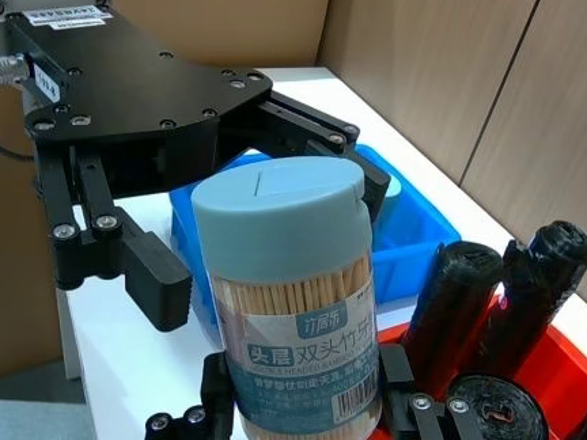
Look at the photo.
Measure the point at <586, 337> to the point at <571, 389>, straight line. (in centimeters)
Around 14.9 centimeters.
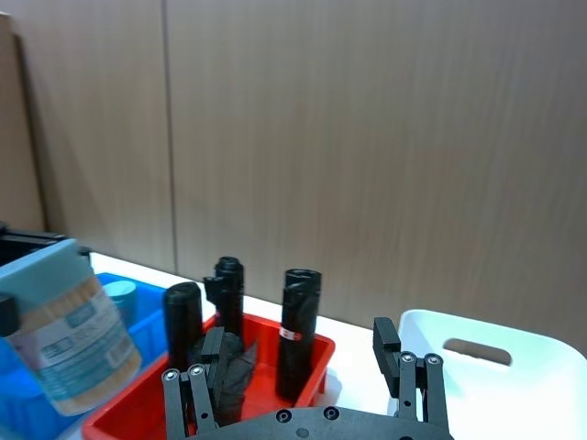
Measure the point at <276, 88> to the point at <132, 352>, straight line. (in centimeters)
Around 48.0 centimeters.
